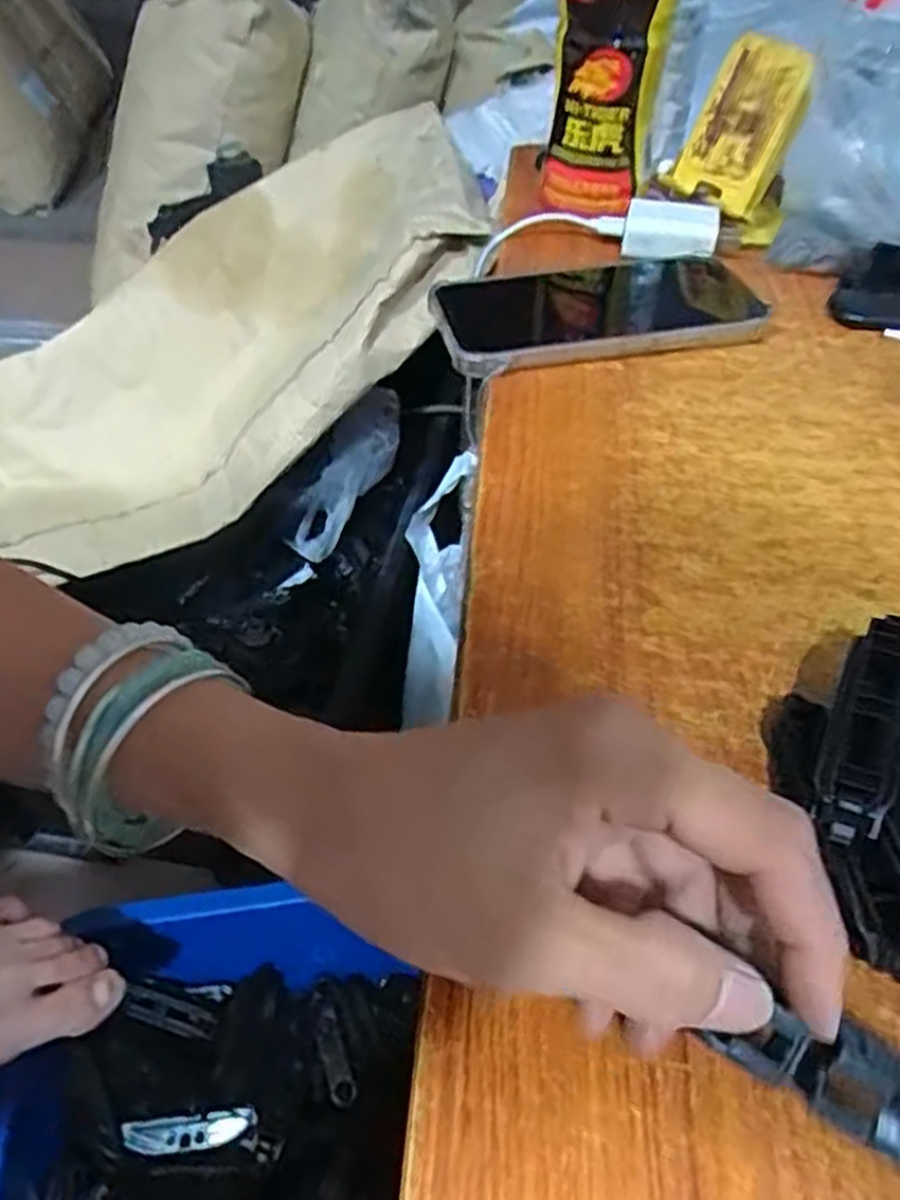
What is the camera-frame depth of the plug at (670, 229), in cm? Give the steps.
Edges: (623, 227), (718, 235)
Actual size parallel to the image plane ≈ 5.7 cm
Apparent size = √((718 - 623)² + (235 - 227)²) = 95 px
Focal length ≈ 850 px
Distance = focal length × actual size / apparent size = 850 × 5.7 / 95 = 51.0 cm
